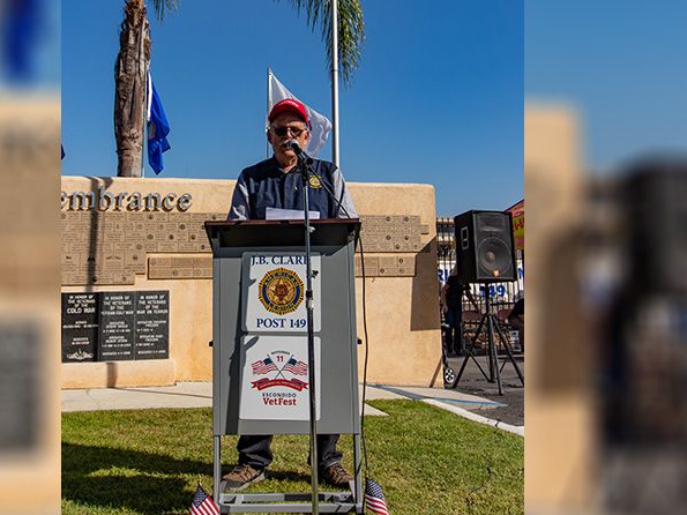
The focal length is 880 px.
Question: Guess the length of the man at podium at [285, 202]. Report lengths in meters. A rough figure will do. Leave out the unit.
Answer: 1.7

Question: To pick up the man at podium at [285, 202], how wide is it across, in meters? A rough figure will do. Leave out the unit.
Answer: 0.5

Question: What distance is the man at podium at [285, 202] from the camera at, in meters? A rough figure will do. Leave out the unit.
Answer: 3.9

